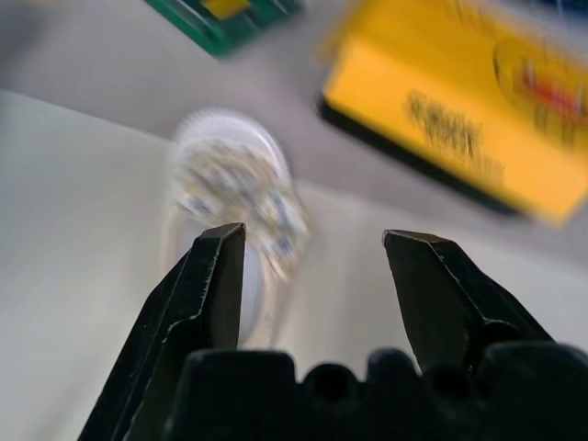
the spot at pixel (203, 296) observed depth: 0.07 m.
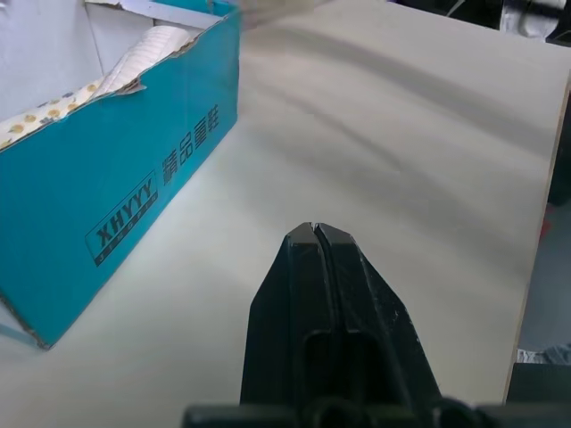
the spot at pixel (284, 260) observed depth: 0.08 m.
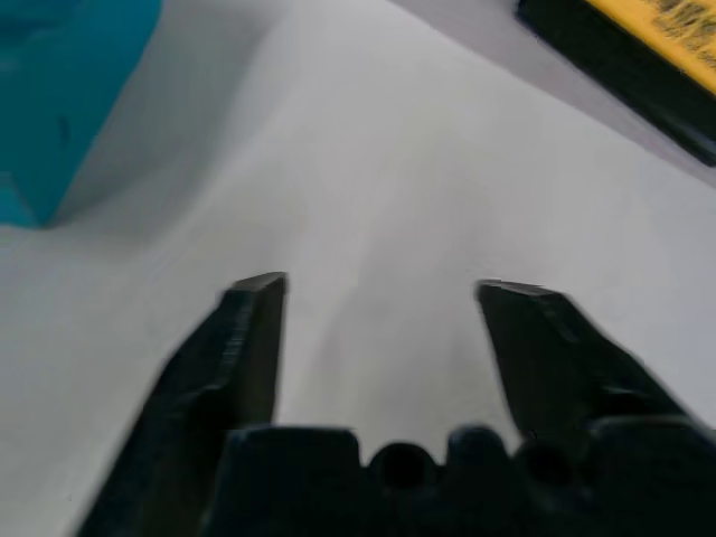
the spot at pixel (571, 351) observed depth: 0.07 m.
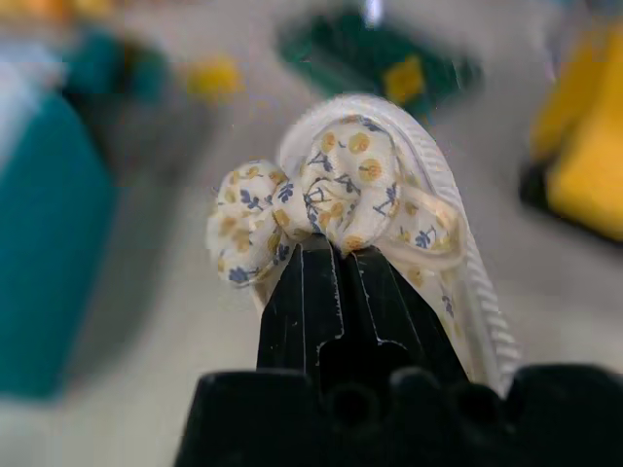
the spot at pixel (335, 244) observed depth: 0.09 m.
